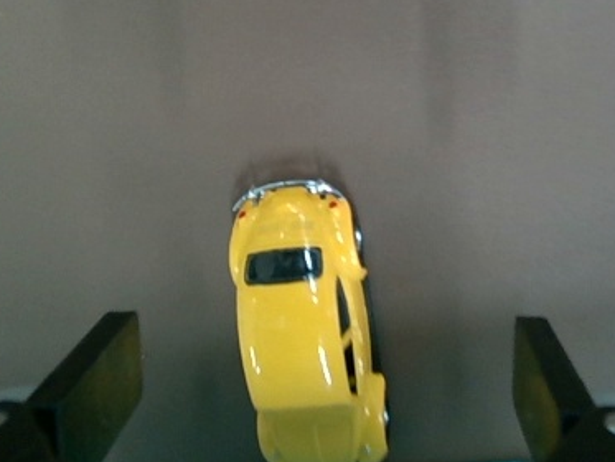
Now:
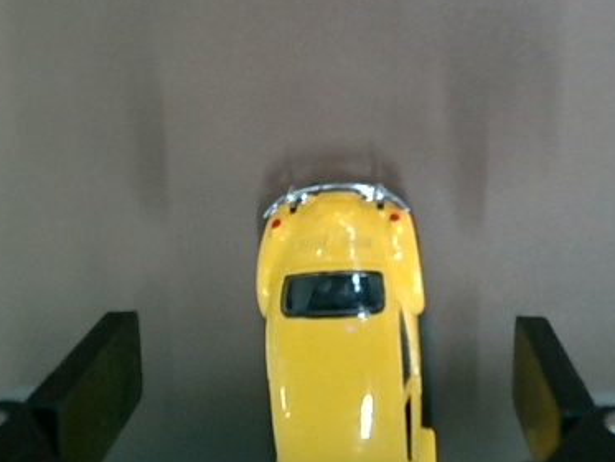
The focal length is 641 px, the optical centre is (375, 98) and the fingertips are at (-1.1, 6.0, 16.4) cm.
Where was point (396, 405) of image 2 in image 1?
[337, 351]
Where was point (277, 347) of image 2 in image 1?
[245, 311]
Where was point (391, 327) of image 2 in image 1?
[329, 289]
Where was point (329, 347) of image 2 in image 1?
[282, 307]
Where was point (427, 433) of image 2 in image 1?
[377, 377]
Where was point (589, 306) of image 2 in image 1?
[504, 267]
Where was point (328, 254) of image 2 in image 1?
[281, 236]
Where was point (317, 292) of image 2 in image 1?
[272, 265]
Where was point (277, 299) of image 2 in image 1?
[243, 272]
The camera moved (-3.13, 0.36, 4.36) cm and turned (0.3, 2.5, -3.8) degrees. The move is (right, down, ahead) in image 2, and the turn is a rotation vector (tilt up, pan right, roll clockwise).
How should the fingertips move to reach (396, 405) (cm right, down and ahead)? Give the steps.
Match in image 1: (337, 351)
Lens distortion: small
Without the rotation = (337, 351) rotated by (-0.3, -2.5, 3.8) degrees = (292, 352)
Parallax in x = 292 - 396 = -104 px
Pixels from centre = 292 - 375 = -83 px
Depth = (focal length * move right - pixels from centre * move ahead) / parallax = (641 * (-3.13) - (-83) * 4.36) / (-104) = (-2006.33 - (-361.88)) / (-104) = -1644.45 / (-104) = 15.8 cm
Right of the camera = (x - centre x) * depth / focal length = (396 - 375) * 15.8 / 641 = 0.5 cm
Down from the camera = (y - centre y) * depth / focal length = (405 - 98) * 15.8 / 641 = 7.6 cm
From the fingertips = (right, down, depth) - fingertips = (0.5, 7.6, 15.8) - (-1.1, 6.0, 16.4) = (1.6, 1.6, -0.6) cm
Would the fingertips close on that exact spot? maybe
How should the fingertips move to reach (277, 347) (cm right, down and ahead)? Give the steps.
Match in image 1: (245, 311)
Lens distortion: small
Without the rotation = (245, 311) rotated by (-0.3, -2.5, 3.8) degrees = (201, 307)
Parallax in x = 201 - 277 = -76 px
Pixels from centre = 201 - 375 = -174 px
Depth = (focal length * move right - pixels from centre * move ahead) / parallax = (641 * (-3.13) - (-174) * 4.36) / (-76) = (-2006.33 - (-758.64)) / (-76) = -1247.69 / (-76) = 16.4 cm
Right of the camera = (x - centre x) * depth / focal length = (277 - 375) * 16.4 / 641 = -2.5 cm
Down from the camera = (y - centre y) * depth / focal length = (347 - 98) * 16.4 / 641 = 6.4 cm
From the fingertips = (right, down, depth) - fingertips = (-2.5, 6.4, 16.4) - (-1.1, 6.0, 16.4) = (-1.4, 0.4, 0.0) cm
Would the fingertips close on that exact spot? yes
